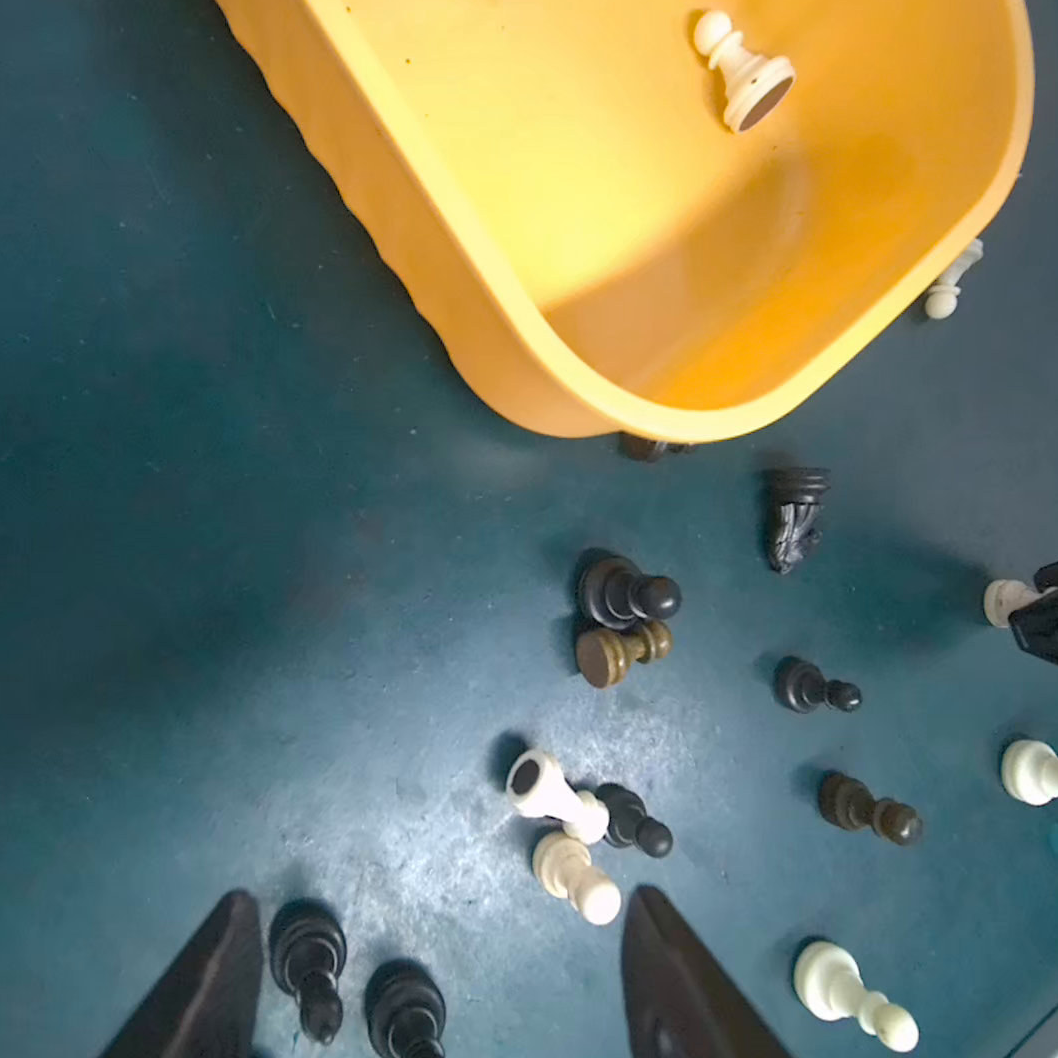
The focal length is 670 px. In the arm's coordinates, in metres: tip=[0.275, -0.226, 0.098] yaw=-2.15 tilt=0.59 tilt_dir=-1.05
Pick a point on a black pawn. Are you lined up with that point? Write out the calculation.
Black pawn: pixel (630, 825)
Spot straight below the gripper: (344, 782)
Error right in the image ~ 0.080 m
Error up in the image ~ -0.015 m
Image right, in the arm's axes = (cos(yaw), sin(yaw)) = (cos(-2.15), sin(-2.15)) = (-0.547, -0.837)
Image up, in the arm's axes = (-sin(yaw), cos(yaw)) = (0.837, -0.547)
Move = error right * image right + error up * image up = 0.080 * (-0.547, -0.837) + (-0.015) * (0.837, -0.547) = (-0.056, -0.059) m
Goal = tip + move = (0.275, -0.226) + (-0.056, -0.059) = (0.219, -0.285) m
Length of the move = sqrt((-0.056)**2 + (-0.059)**2) = 0.081 m
Lined up (within 0.02 m)? 0.081 >= 0.02, so no
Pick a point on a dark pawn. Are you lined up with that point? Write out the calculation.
Dark pawn: pixel (403, 996)
Spot straight below the gripper: (344, 782)
Error right in the image ~ 0.014 m
Error up in the image ~ -0.051 m
Image right, in the arm's axes = (cos(yaw), sin(yaw)) = (cos(-2.15), sin(-2.15)) = (-0.547, -0.837)
Image up, in the arm's axes = (-sin(yaw), cos(yaw)) = (0.837, -0.547)
Move = error right * image right + error up * image up = 0.014 * (-0.547, -0.837) + (-0.051) * (0.837, -0.547) = (-0.050, 0.016) m
Goal = tip + move = (0.275, -0.226) + (-0.050, 0.016) = (0.225, -0.210) m
Length of the move = sqrt((-0.050)**2 + 0.016**2) = 0.052 m
Lined up (within 0.02 m)? 0.052 >= 0.02, so no
